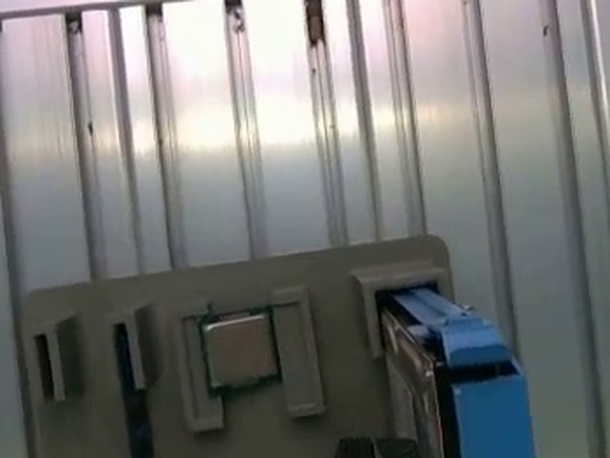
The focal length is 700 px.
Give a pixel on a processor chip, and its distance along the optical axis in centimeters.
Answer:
(240, 352), 32.9 centimeters

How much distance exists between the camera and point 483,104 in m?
0.350

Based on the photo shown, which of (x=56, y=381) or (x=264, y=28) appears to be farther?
(x=264, y=28)

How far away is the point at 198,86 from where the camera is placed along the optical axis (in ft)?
1.134

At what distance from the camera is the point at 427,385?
0.648 ft

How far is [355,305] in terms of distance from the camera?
33.8cm

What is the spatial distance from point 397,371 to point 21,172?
209 mm

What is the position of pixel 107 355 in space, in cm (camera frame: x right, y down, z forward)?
(-9.4, 6.0, 33.6)

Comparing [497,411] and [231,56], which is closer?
[497,411]

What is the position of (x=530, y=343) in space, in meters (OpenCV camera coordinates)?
(0.114, 0.058, 0.347)

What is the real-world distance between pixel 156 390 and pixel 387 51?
20.1 centimetres

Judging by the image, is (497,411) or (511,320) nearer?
(497,411)

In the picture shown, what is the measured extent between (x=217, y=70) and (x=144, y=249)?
0.096 meters

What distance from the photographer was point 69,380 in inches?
12.75

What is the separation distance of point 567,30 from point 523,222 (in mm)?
102

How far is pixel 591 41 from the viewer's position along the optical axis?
0.349 meters

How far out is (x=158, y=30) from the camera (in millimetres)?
351

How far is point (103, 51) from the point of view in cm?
34.5

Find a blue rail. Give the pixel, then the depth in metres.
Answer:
[479, 399], 0.186 metres
